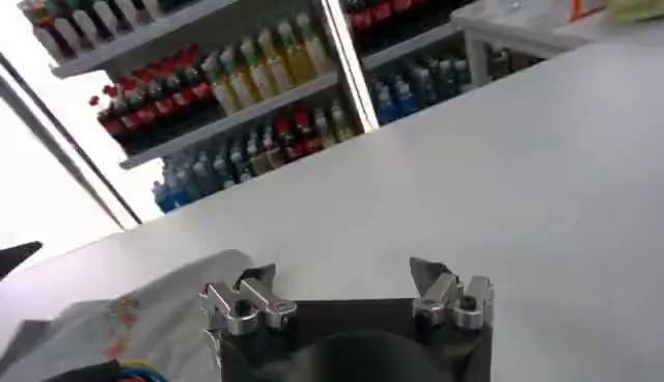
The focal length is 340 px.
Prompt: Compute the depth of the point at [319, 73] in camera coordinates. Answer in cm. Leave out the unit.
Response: 119.4

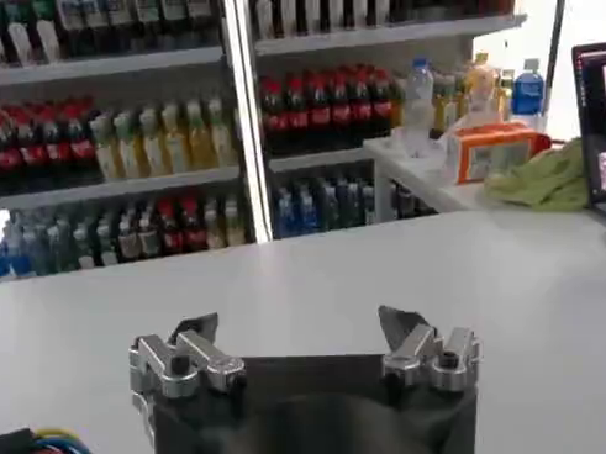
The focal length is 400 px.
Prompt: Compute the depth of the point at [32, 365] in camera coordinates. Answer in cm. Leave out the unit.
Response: 39.7

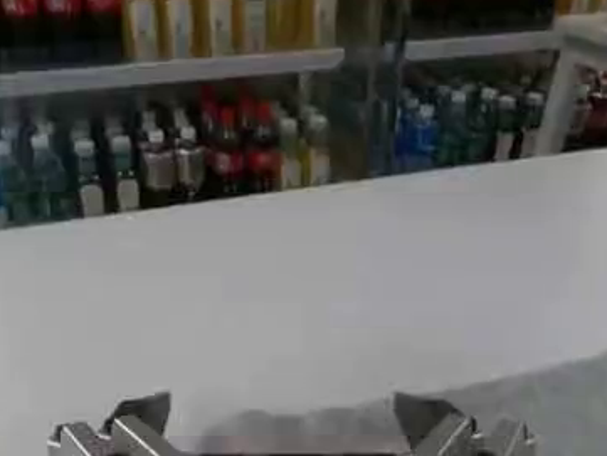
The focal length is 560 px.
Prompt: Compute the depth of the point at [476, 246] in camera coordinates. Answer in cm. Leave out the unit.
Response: 37.2

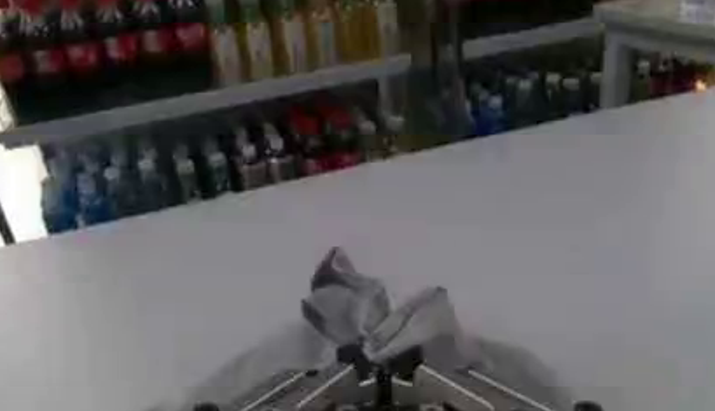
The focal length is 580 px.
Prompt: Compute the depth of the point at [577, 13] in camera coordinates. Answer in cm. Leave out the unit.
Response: 142.1

